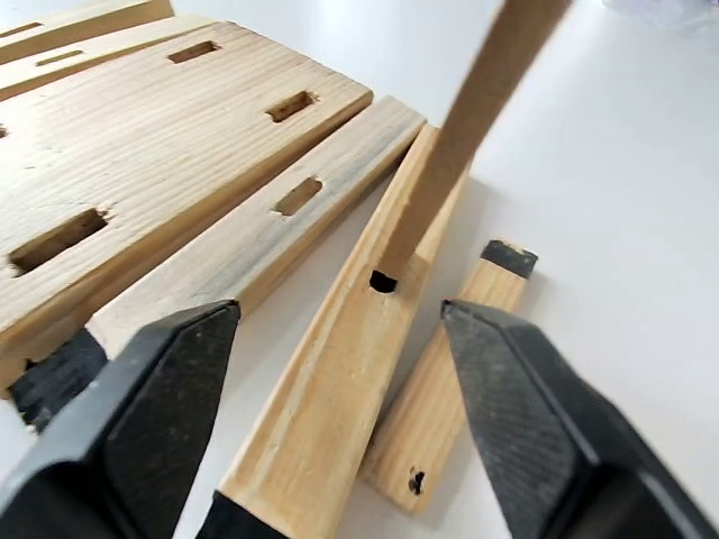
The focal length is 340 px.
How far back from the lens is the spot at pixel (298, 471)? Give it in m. about 0.101 m
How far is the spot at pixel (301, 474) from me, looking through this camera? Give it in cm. about 10.1 cm
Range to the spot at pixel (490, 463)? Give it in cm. about 7.5 cm
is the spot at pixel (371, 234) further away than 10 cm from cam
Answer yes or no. yes
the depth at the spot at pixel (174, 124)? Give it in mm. about 174 mm
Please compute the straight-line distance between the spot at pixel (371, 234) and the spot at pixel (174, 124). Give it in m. about 0.117 m
